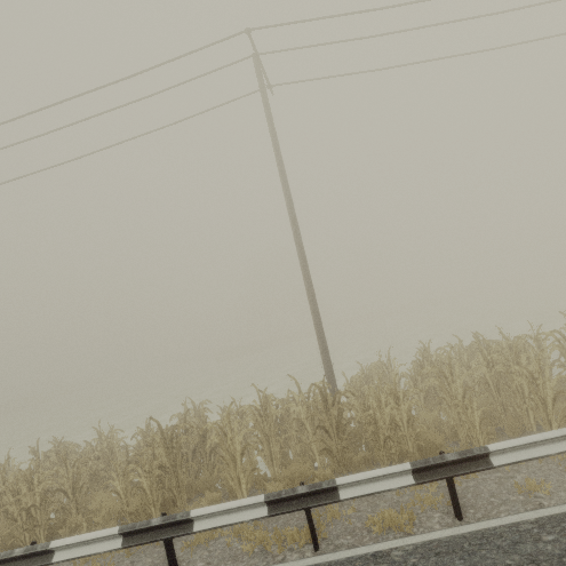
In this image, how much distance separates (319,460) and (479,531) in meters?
3.97

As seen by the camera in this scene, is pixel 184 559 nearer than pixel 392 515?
No

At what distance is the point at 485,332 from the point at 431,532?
73.4 ft

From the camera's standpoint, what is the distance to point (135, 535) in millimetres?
4785

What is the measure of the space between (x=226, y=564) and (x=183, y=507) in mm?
2563

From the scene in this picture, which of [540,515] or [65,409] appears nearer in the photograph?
[540,515]

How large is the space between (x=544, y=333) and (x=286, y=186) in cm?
820

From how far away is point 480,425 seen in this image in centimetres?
636

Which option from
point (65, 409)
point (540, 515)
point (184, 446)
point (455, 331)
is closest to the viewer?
point (540, 515)

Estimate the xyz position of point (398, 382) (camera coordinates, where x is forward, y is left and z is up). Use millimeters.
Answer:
(10892, -3532, -3095)

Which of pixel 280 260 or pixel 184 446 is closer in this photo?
pixel 184 446

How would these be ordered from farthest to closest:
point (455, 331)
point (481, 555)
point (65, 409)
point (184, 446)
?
point (65, 409)
point (455, 331)
point (184, 446)
point (481, 555)

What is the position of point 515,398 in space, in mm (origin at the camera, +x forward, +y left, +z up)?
(7480, -4917, -2482)

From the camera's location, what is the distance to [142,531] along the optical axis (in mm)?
4785

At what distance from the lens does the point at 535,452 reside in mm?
4480

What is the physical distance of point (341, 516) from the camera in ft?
18.0

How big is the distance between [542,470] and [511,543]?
2.20 meters

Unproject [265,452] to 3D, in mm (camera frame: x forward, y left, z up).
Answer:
(7601, 365, -3678)

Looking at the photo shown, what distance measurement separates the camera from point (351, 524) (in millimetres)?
5199

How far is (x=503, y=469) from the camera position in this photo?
5723 mm

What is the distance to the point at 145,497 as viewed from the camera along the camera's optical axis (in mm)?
7074

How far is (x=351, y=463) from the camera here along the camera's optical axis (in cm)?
701
